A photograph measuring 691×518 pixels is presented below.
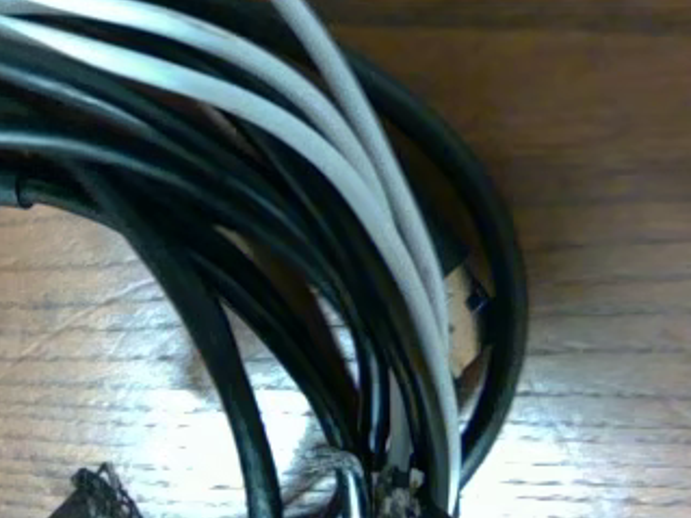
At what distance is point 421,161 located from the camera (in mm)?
102

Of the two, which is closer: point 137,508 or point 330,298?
point 330,298

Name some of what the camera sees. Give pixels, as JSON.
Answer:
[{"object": "white cord", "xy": [265, 113]}]

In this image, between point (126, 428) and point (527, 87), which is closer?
point (527, 87)

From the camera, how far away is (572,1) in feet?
0.31

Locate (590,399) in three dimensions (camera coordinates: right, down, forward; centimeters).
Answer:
(3.5, 2.1, 11.0)

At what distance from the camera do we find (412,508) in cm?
8.4

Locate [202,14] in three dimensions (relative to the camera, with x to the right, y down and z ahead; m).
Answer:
(-0.019, -0.032, 0.091)

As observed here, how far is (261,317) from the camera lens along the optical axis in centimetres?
9.9

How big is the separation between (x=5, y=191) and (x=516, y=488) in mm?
91

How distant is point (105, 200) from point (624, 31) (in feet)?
0.23

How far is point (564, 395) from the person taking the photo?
0.11 m

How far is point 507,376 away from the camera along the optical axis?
10.7cm

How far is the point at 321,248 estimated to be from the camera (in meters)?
0.09

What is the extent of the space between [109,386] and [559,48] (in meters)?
0.09

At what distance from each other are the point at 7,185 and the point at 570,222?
79mm

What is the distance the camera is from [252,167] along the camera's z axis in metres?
0.09

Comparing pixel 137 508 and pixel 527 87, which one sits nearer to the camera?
pixel 527 87
